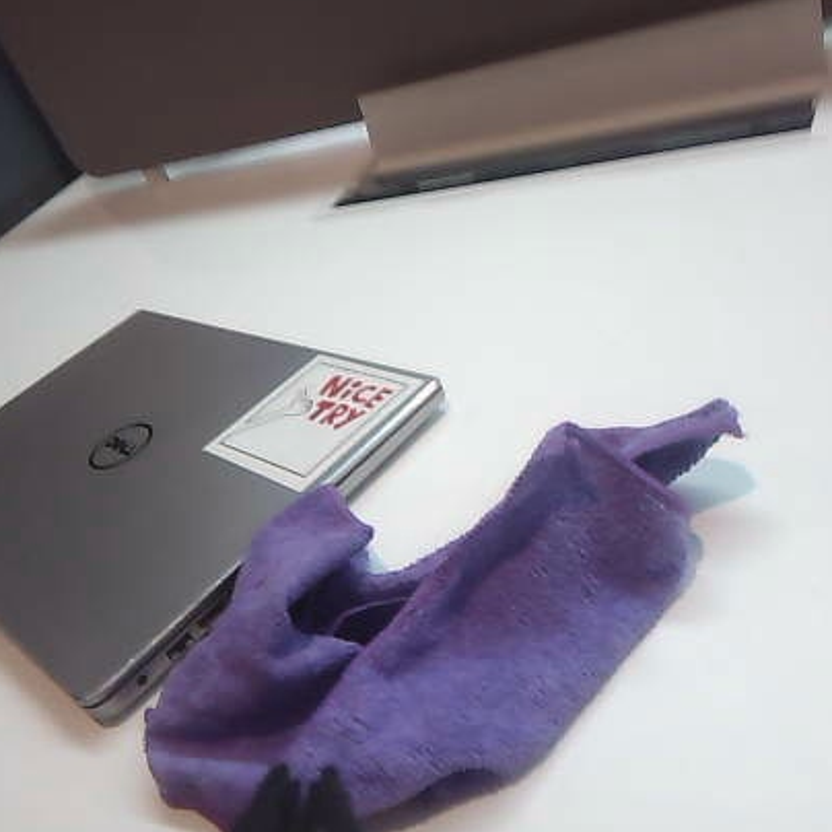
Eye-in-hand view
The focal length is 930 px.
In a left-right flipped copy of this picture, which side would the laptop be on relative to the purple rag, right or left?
Right.
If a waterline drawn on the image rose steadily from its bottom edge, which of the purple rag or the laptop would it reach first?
The purple rag.
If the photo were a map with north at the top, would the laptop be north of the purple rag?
Yes.
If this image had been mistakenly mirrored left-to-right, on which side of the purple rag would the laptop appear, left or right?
Right.
